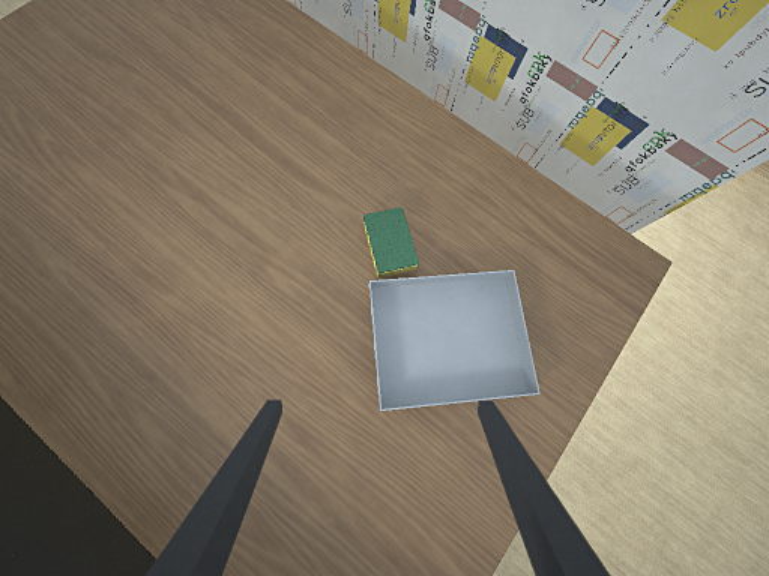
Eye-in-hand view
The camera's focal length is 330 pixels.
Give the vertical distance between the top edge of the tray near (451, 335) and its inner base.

roughly 1 in

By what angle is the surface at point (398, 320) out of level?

roughly 0 degrees

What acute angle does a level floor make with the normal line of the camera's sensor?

roughly 74 degrees

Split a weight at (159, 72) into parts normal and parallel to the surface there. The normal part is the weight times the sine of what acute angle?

roughly 90 degrees

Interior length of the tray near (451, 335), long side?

roughly 8 in

